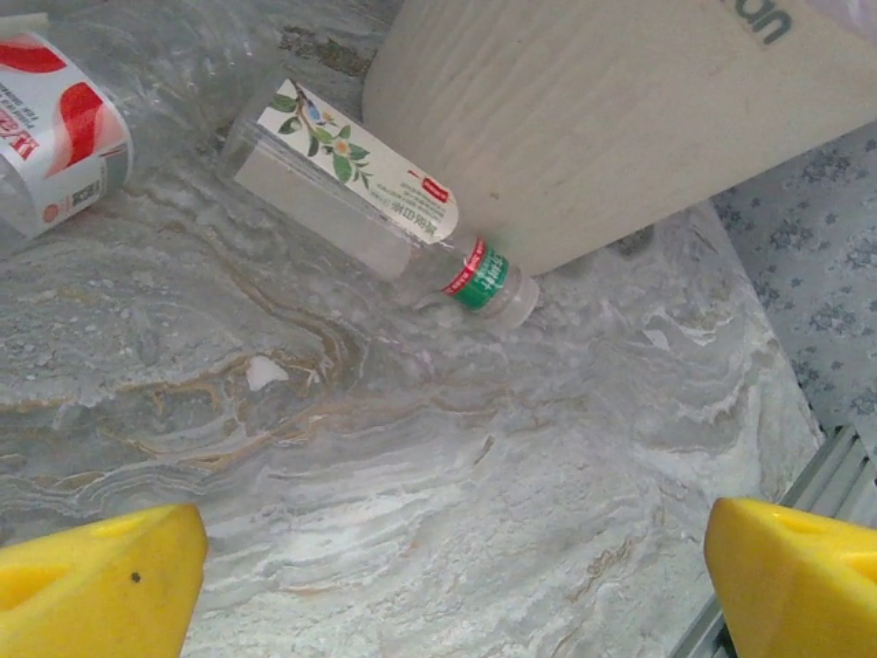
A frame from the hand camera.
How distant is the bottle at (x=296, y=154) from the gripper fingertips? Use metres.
0.232

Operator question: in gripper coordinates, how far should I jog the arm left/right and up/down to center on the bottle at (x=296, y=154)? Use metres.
left by 0.079, up by 0.035

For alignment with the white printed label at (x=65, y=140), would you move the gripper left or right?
left

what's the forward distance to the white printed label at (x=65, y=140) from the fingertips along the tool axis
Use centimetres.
15.3

